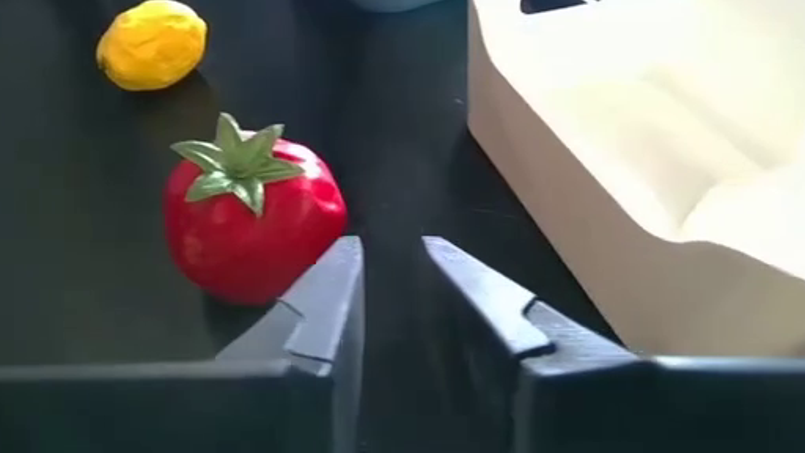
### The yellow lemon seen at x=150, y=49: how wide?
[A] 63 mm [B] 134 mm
[A] 63 mm

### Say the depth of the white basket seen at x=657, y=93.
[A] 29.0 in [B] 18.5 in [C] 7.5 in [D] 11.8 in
[D] 11.8 in

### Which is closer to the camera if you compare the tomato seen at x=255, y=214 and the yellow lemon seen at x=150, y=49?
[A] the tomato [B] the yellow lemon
[A] the tomato

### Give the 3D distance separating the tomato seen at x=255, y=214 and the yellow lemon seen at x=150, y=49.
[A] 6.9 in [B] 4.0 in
[A] 6.9 in

